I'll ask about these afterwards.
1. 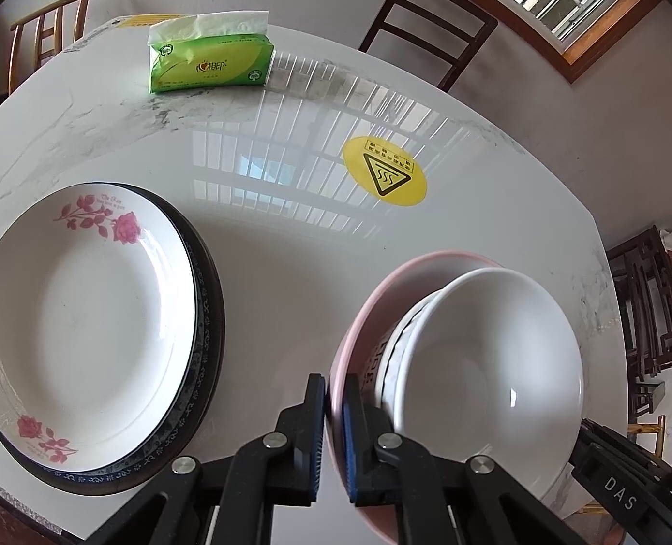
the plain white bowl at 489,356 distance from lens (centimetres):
14.9
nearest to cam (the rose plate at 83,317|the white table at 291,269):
rose plate
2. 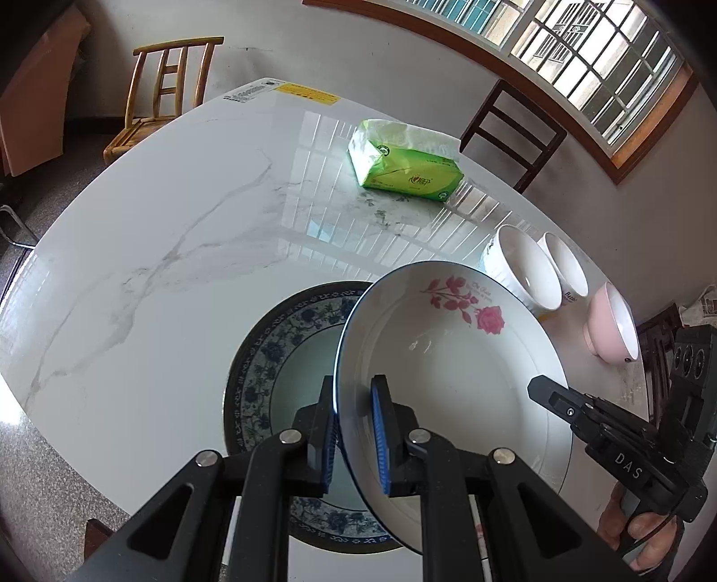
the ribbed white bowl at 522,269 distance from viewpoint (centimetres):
31.5
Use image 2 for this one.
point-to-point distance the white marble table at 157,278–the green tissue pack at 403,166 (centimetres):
28.8
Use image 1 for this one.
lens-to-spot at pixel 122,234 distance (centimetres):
15.5
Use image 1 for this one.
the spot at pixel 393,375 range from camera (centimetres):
9.8
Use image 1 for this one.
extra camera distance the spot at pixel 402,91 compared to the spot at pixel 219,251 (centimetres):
21.1
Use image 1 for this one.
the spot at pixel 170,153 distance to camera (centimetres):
21.7
